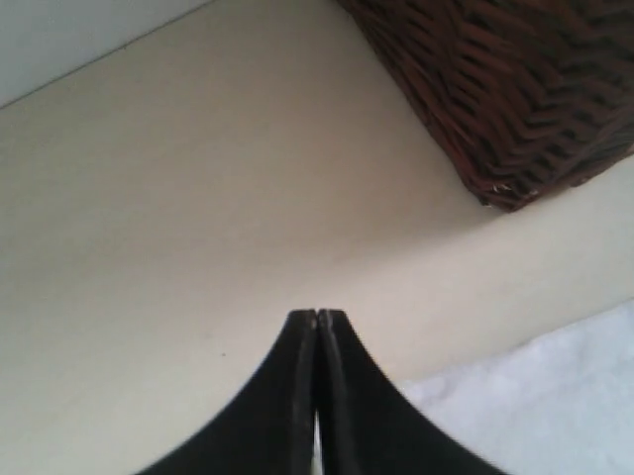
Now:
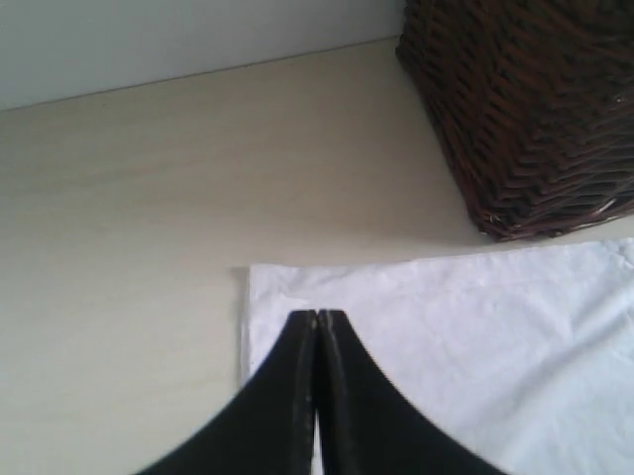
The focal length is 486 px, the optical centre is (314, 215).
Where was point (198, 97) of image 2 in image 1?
[71, 107]
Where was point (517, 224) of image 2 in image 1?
[533, 190]
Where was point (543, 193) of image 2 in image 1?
[570, 153]
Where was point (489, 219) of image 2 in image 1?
[493, 189]
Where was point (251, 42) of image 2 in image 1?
[116, 13]
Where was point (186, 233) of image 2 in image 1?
[103, 305]
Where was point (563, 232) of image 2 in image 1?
[589, 175]
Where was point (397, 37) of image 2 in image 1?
out of view
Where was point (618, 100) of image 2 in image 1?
out of view
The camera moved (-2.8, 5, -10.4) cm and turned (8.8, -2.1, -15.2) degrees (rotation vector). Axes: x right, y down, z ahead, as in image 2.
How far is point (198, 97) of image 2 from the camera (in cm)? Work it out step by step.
Same point in image 1: (71, 107)
Lens distortion: small
Without the rotation = (71, 107) rotated by (-8.8, 2.1, 15.2) degrees = (125, 129)
Disparity in x = 125 − 198 = -73 px
Pixels from centre = 125 − 314 = -189 px
Depth = (focal length × move right − pixels from centre × move ahead) / disparity = (486 × (-2.8) − (-189) × (-10.4)) / (-73) = (-1360.8 − 1965.6) / (-73) = -3326.4 / (-73) = 45.6 cm
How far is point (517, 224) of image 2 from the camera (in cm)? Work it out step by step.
Same point in image 1: (533, 190)
Lens distortion: small
Without the rotation = (533, 190) rotated by (-8.8, 2.1, 15.2) degrees = (547, 327)
Disparity in y = 327 − 224 = 103 px
Pixels from centre = 327 − 215 = 112 px
Depth = (focal length × move down − pixels from centre × move ahead) / disparity = (486 × 5 − 112 × (-10.4)) / 103 = (2430 − (-1164.8)) / 103 = 3594.8 / 103 = 34.9 cm
